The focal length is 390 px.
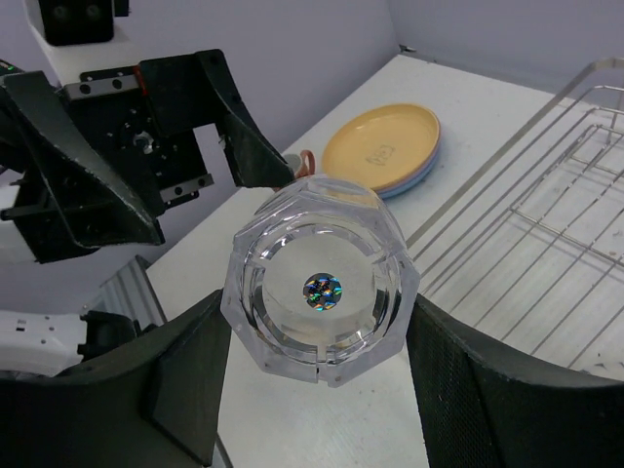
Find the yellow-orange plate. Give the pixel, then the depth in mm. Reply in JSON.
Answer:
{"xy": [382, 146], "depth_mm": 642}

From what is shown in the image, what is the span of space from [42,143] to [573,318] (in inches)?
19.08

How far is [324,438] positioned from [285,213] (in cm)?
39.7

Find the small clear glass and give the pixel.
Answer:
(322, 292)

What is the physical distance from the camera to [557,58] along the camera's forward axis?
0.571m

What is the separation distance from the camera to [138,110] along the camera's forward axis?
0.258m

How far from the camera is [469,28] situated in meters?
0.668

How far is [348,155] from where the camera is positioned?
661mm

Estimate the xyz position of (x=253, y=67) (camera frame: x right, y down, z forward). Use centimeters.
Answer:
(-12.2, -31.8, 70.6)

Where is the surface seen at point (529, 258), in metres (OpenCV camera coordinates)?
(0.254, 0.023, 0.461)

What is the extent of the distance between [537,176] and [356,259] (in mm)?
500

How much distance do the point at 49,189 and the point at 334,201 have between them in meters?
0.170

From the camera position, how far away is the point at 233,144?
272 mm

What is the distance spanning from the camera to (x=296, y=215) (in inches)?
4.67

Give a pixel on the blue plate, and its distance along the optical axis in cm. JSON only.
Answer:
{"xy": [414, 180], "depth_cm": 57.0}

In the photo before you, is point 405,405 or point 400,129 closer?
point 405,405

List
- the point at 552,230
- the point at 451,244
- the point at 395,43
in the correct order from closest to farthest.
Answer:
the point at 552,230, the point at 451,244, the point at 395,43

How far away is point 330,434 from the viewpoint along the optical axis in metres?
0.437

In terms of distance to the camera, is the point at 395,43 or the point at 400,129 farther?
the point at 395,43

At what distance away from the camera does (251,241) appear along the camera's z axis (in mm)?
118
